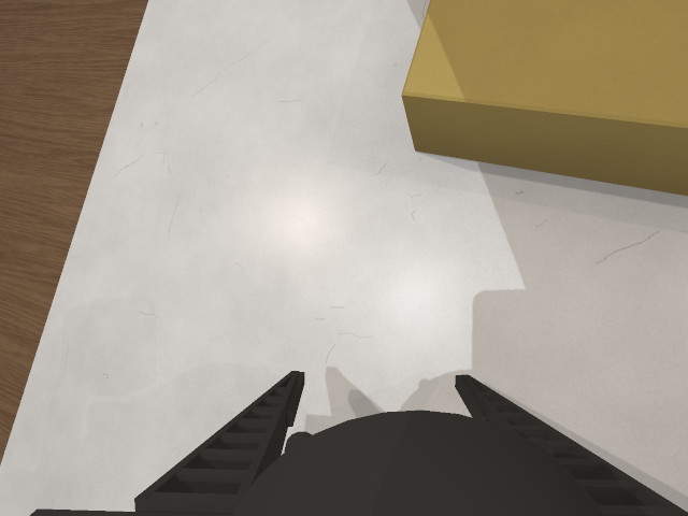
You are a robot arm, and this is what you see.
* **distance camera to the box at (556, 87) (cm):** 10.1
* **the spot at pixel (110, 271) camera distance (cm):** 19.3
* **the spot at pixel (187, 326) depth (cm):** 17.3
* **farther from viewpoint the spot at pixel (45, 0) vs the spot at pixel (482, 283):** spot at pixel (45, 0)
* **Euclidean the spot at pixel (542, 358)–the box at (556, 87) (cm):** 8.8
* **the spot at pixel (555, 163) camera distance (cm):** 12.9
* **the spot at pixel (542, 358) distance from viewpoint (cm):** 12.9
